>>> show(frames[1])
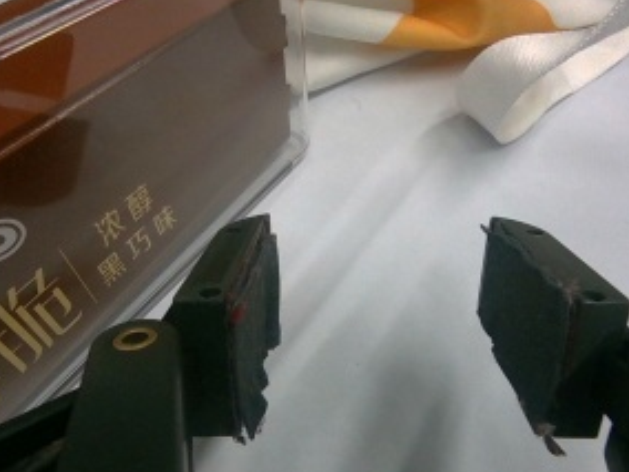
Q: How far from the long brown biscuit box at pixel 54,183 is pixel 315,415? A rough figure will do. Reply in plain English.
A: ~76 millimeters
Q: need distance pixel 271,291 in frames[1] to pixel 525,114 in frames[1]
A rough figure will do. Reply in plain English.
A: Roughly 127 millimeters in a straight line.
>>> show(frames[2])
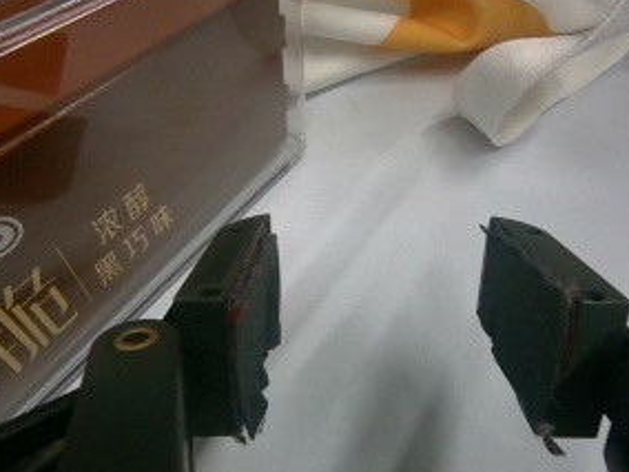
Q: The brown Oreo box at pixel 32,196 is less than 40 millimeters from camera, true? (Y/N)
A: N
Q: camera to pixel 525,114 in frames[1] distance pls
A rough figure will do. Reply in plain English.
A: It's roughly 172 millimeters from the lens.
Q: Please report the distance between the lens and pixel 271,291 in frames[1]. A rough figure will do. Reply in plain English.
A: About 96 millimeters from the camera.
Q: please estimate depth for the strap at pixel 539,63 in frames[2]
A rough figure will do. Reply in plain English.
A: 134 millimeters or so.
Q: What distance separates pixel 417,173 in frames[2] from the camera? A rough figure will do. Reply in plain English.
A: It's about 167 millimeters away.
